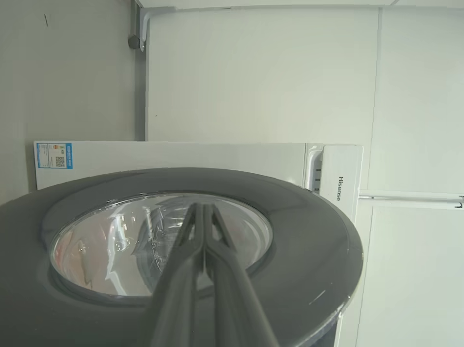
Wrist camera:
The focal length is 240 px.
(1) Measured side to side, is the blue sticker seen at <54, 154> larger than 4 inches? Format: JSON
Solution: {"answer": false}
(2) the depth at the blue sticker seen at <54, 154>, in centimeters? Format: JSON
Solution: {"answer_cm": 59.6}
